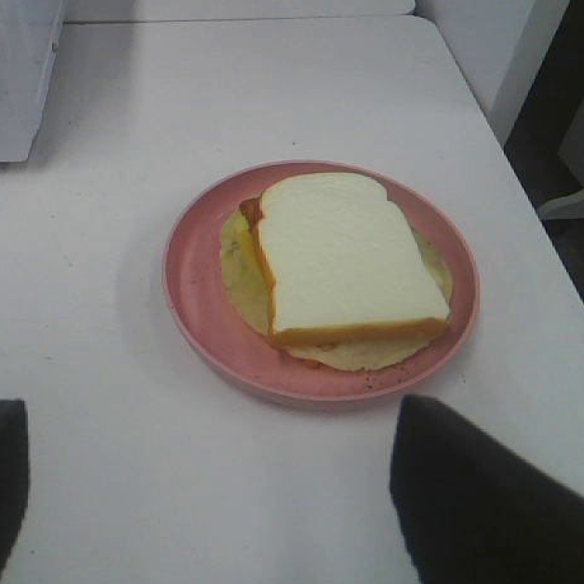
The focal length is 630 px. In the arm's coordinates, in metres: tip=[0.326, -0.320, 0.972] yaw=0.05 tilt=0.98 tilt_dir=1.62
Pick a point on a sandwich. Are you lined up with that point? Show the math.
Sandwich: at (345, 258)
Where the gripper would land, going straight down: below the picture
Gap right in the picture ≈ 0.092 m
Gap up in the picture ≈ 0.198 m
Picture right, in the arm's axes = (cos(yaw), sin(yaw)) = (cos(0.05), sin(0.05)) = (0.999, 0.050)
Picture up, in the arm's axes = (-sin(yaw), cos(yaw)) = (-0.050, 0.999)
Move = gap right * picture right + gap up * picture up = 0.092 * (0.999, 0.050) + 0.198 * (-0.050, 0.999) = (0.082, 0.202) m
Goal = tip + move = (0.326, -0.320) + (0.082, 0.202) = (0.408, -0.118) m
Length of the move = sqrt(0.082^2 + 0.202^2) = 0.218 m
Lined up (within 0.02 m)? 0.218 >= 0.02, so no
